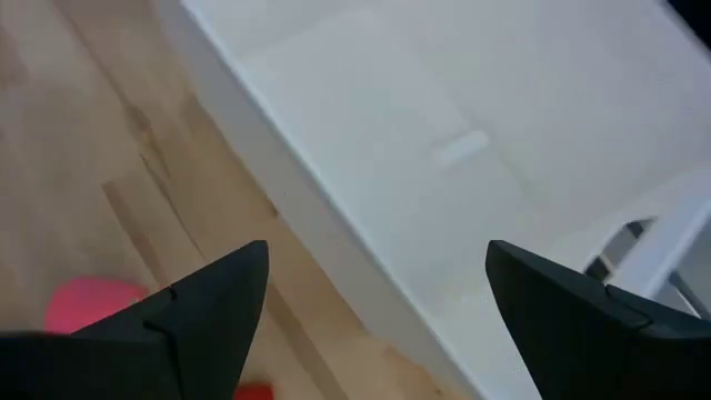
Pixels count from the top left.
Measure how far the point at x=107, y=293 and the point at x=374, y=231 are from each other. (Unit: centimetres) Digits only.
25.4
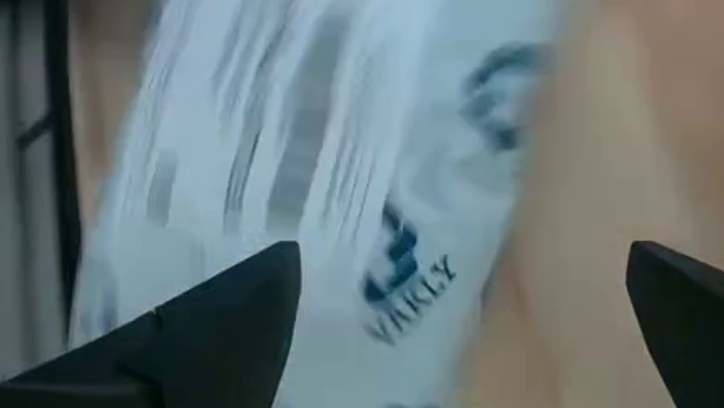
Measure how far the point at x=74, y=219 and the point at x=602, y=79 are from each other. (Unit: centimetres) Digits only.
24.5
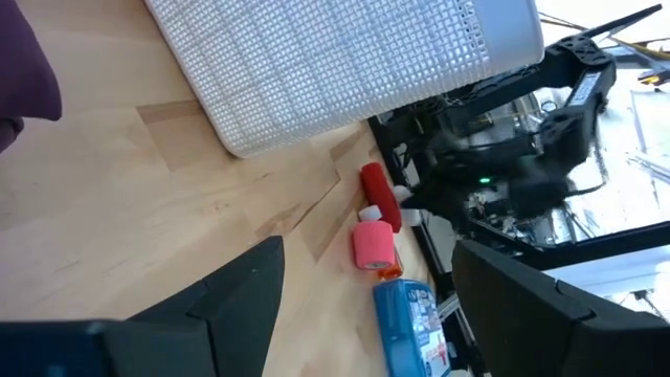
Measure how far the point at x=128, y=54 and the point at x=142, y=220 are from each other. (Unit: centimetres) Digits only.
11.1
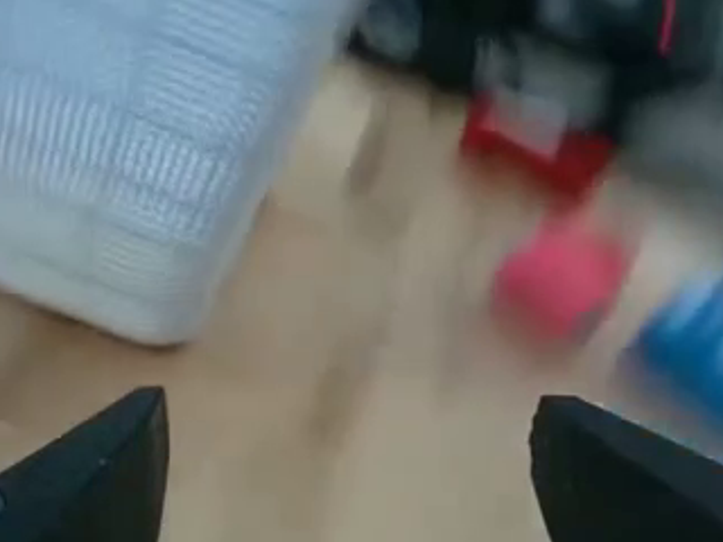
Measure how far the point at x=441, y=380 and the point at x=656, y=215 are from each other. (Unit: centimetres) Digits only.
42.3
